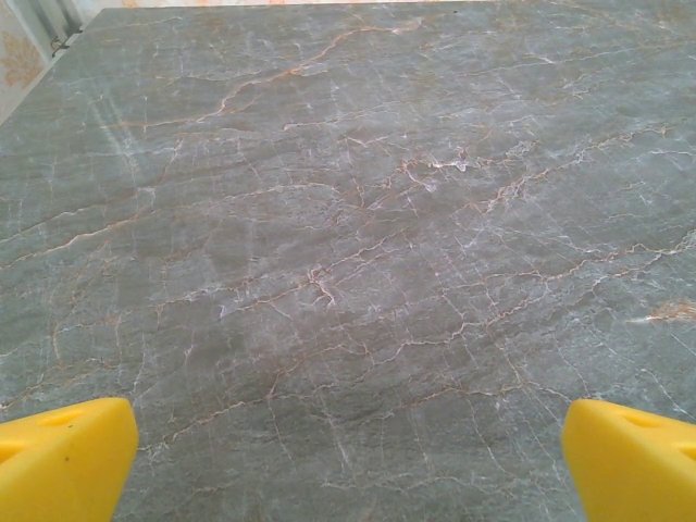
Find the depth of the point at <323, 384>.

About 16.8 cm.

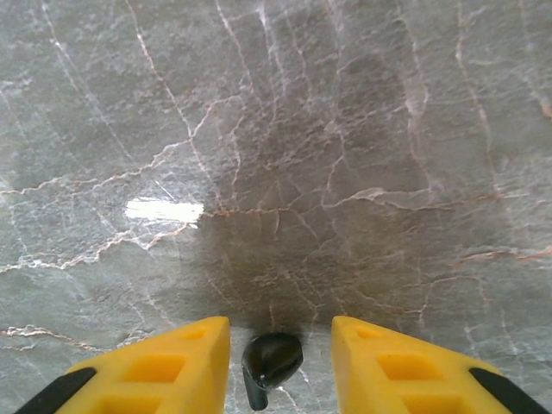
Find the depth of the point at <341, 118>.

About 7.3 cm.

